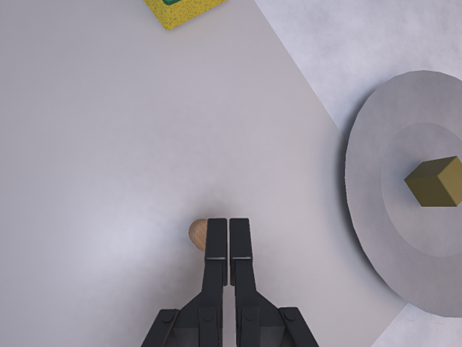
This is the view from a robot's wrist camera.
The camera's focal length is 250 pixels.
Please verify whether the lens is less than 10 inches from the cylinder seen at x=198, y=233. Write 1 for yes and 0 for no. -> 1
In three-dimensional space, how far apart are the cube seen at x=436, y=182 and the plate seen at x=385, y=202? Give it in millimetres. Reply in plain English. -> The 3D distance between the cube seen at x=436, y=182 and the plate seen at x=385, y=202 comes to 45 millimetres.
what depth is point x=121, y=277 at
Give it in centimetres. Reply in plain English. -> From the viewpoint of this photo, point x=121, y=277 is 18.7 centimetres away.
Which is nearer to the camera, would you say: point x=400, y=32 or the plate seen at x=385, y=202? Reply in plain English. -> Of point x=400, y=32 and the plate seen at x=385, y=202, the one in front from the camera's view is the plate seen at x=385, y=202.
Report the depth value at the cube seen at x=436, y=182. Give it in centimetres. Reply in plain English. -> Along the camera's viewing axis, the cube seen at x=436, y=182 is 23.2 centimetres out.
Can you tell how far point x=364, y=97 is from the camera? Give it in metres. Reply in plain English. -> The camera sees point x=364, y=97 at a depth of 0.269 metres.
